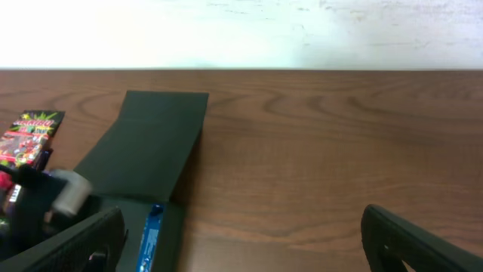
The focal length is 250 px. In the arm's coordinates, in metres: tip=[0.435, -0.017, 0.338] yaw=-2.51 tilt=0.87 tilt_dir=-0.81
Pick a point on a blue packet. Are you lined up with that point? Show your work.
Blue packet: pixel (155, 217)
Going straight down, the gripper lands at: (271, 242)
Error right in the picture ~ -0.191 m
Error up in the picture ~ 0.037 m
Picture right, in the arm's axes = (cos(yaw), sin(yaw)) = (cos(-2.51), sin(-2.51)) = (-0.807, -0.590)
Picture up, in the arm's axes = (-sin(yaw), cos(yaw)) = (0.590, -0.807)
Move = error right * picture right + error up * picture up = -0.191 * (-0.807, -0.590) + 0.037 * (0.590, -0.807) = (0.176, 0.083) m
New position = tip + move = (0.435, -0.017) + (0.176, 0.083) = (0.611, 0.066) m
Distance to move = sqrt(0.176**2 + 0.083**2) = 0.195 m
Lined up (within 0.02 m)? 0.195 >= 0.02, so no
